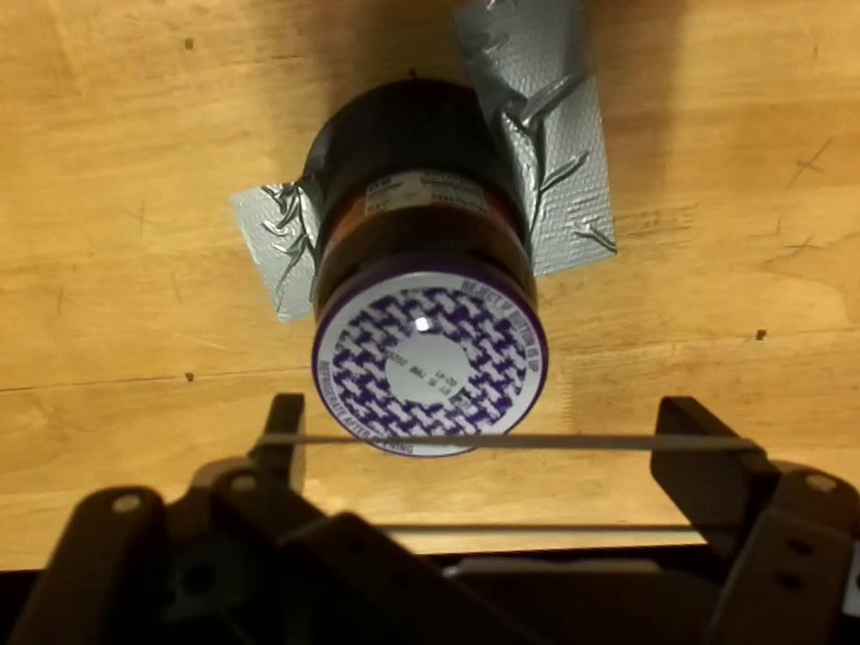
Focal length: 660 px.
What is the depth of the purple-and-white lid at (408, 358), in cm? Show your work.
True span ~ 6.4 cm
Endpoints: (312, 361), (546, 356)
Apparent span = sqrt((546 - 312)**2 + (361 - 356)**2) = 234 px
Depth = focal length * true span / apparent span = 660 * 6.4 / 234 = 18.1 cm
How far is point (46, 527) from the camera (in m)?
0.425
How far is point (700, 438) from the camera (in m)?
0.139
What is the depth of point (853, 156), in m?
0.274
